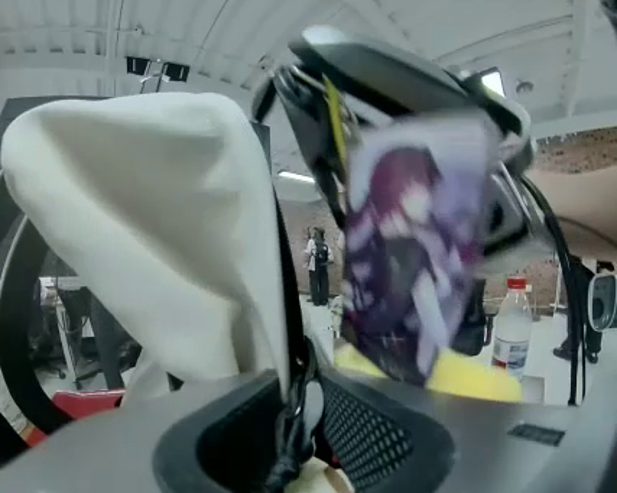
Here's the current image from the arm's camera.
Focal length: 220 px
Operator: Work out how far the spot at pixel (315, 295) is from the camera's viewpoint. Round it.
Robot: 5.1 metres
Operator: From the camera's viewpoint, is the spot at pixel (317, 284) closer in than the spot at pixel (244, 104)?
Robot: no
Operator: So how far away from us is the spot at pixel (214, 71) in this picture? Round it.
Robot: 2.0 metres
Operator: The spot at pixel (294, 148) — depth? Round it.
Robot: 4.0 metres
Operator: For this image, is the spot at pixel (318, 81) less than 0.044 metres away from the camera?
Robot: no
